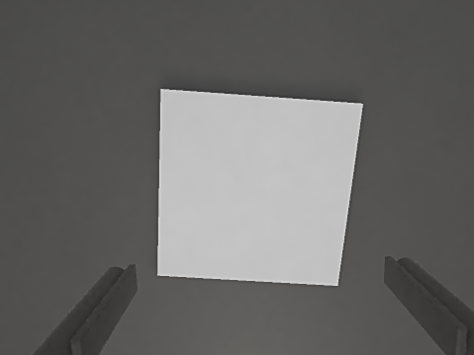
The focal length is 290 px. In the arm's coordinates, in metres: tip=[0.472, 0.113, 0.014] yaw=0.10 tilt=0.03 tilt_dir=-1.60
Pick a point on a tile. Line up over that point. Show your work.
Tile: pixel (254, 186)
Going straight down, the gripper lands at: (254, 211)
Error right in the image ≈ 0.001 m
Error up in the image ≈ 0.015 m
Image right, in the arm's axes = (cos(yaw), sin(yaw)) = (cos(0.10), sin(0.10)) = (0.995, 0.100)
Image up, in the arm's axes = (-sin(yaw), cos(yaw)) = (-0.100, 0.995)
Move = error right × image right + error up × image up = 0.001 × (0.995, 0.100) + 0.015 × (-0.100, 0.995) = (-0.001, 0.015) m
Target = tip + move = (0.472, 0.113) + (-0.001, 0.015) = (0.471, 0.128) m
Length of the move = √((-0.001)² + 0.015²) = 0.015 m
Already lined up (within 0.02 m)? 0.015 < 0.02, so yes
